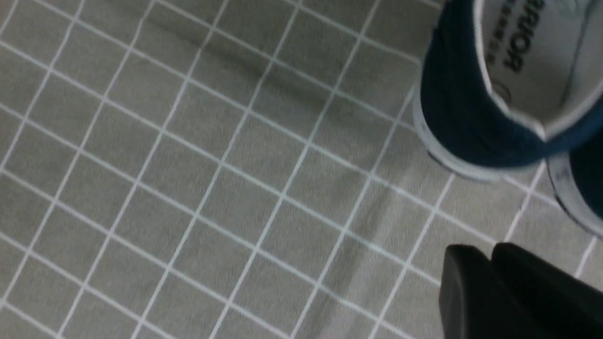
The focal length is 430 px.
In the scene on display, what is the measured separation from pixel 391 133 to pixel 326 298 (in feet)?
0.397

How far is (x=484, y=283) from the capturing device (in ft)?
0.308

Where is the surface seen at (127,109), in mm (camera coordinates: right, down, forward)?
(-131, -45, 329)

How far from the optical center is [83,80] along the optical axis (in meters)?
0.336

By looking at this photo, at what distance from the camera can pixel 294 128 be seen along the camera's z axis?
309 millimetres

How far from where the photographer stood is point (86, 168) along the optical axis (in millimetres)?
329

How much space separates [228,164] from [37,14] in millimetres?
202

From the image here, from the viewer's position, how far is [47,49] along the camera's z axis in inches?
13.54

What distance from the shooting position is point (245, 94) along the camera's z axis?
12.44 inches

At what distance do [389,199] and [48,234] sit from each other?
0.827 ft

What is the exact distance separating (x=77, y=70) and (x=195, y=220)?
15.2 cm

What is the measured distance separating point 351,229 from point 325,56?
0.404 ft

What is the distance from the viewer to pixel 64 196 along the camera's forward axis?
0.328 meters

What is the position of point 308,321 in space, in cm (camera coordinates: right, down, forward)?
(0.5, 10.4, 29.5)

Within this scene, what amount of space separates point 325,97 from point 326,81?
12 mm

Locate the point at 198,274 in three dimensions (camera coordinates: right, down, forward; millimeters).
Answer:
(-73, 75, 307)

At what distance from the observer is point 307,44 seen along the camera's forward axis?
31.1 centimetres

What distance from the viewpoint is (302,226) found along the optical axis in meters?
0.301
